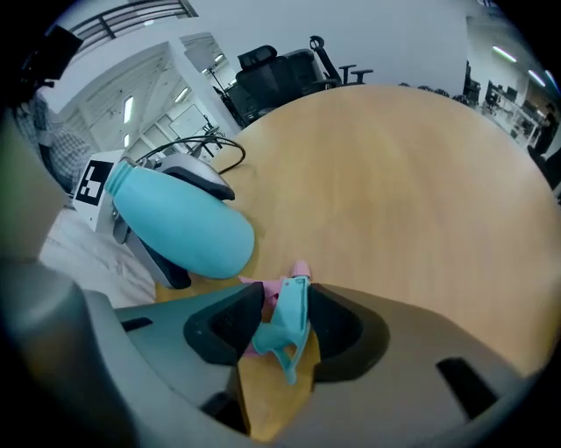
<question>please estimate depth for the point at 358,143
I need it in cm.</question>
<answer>19.2 centimeters</answer>
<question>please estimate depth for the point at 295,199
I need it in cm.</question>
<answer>17.2 centimeters</answer>
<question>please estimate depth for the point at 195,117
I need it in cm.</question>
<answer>242.6 centimeters</answer>
